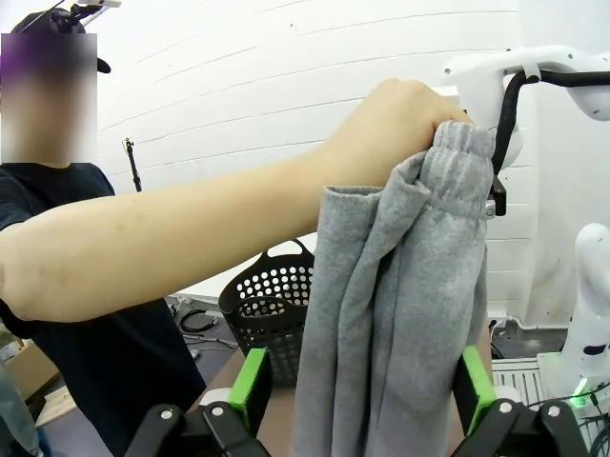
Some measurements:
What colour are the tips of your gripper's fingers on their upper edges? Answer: Bright green
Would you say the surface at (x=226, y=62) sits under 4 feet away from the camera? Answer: no
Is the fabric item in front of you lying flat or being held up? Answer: Held up by a person's hand
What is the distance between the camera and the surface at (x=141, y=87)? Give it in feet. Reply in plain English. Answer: About 6.6 feet.
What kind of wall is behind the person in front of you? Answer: It is a white wall with horizontal lines running across it.
